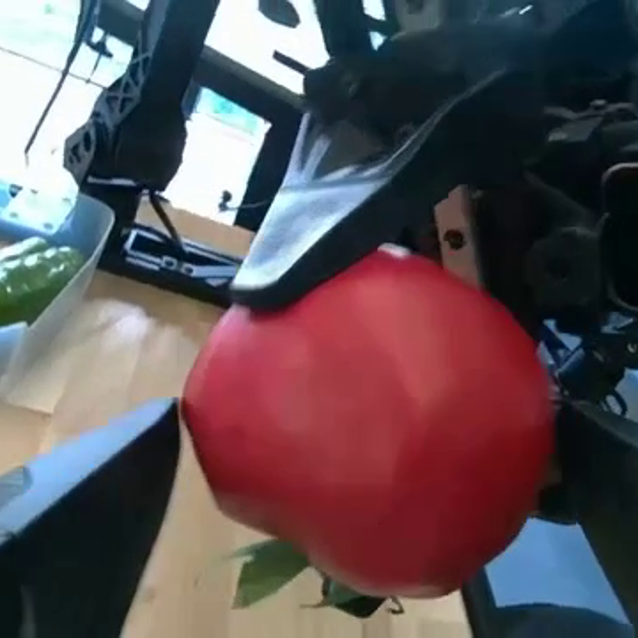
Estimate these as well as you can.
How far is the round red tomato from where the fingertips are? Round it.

0.02 m.

